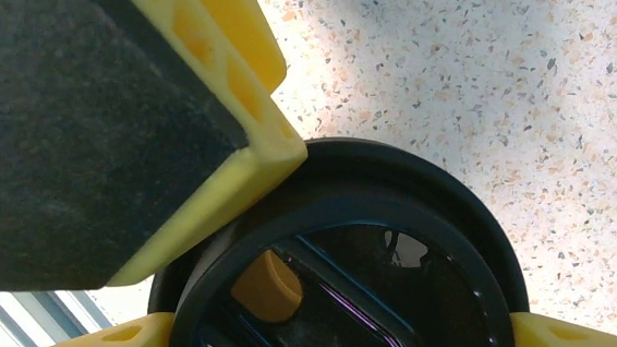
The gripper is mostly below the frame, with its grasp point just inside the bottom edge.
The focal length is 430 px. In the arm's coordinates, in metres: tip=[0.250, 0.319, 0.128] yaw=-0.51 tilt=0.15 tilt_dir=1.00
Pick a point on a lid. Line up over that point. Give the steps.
Lid: at (422, 237)
Going straight down, the gripper lands at: (342, 329)
Error right in the image ~ 0.015 m
Error up in the image ~ 0.024 m
Image right, in the arm's axes = (cos(yaw), sin(yaw)) = (cos(-0.51), sin(-0.51)) = (0.873, -0.488)
Image up, in the arm's axes = (-sin(yaw), cos(yaw)) = (0.488, 0.873)
Move = error right * image right + error up * image up = 0.015 * (0.873, -0.488) + 0.024 * (0.488, 0.873) = (0.025, 0.014) m
New position = tip + move = (0.250, 0.319) + (0.025, 0.014) = (0.275, 0.333) m
Length of the move = sqrt(0.025**2 + 0.014**2) = 0.029 m
Already lined up (within 0.02 m)? 0.029 >= 0.02, so no
